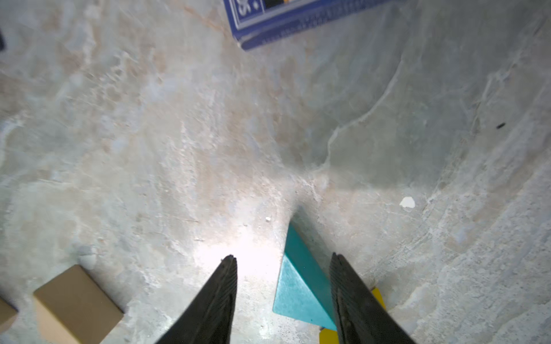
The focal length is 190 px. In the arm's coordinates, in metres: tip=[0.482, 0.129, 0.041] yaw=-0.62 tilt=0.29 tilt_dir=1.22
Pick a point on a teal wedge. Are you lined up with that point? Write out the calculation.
Teal wedge: pixel (298, 285)
Going straight down, the gripper lands at: (284, 249)
Offset right in the picture: about 0.009 m
Offset up in the picture: about -0.019 m
Picture right, in the arm's axes = (cos(yaw), sin(yaw)) = (cos(-0.62), sin(-0.62)) = (0.814, -0.581)
Picture up, in the arm's axes = (-sin(yaw), cos(yaw)) = (0.581, 0.814)
Move = offset right * picture right + offset up * picture up = 0.009 * (0.814, -0.581) + (-0.019) * (0.581, 0.814) = (-0.004, -0.021) m
Goal = tip + move = (0.482, 0.129) + (-0.004, -0.021) = (0.478, 0.108) m
Distance to move = sqrt((-0.004)^2 + (-0.021)^2) = 0.021 m
Lined up (within 0.02 m)? 0.021 >= 0.02, so no
